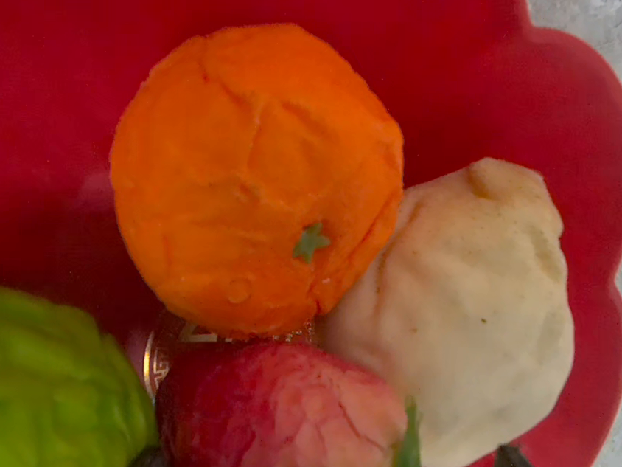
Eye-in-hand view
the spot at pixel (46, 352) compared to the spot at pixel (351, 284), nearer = the spot at pixel (46, 352)
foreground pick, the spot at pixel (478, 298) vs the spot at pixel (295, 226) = the spot at pixel (295, 226)
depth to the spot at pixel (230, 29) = 4.3 in
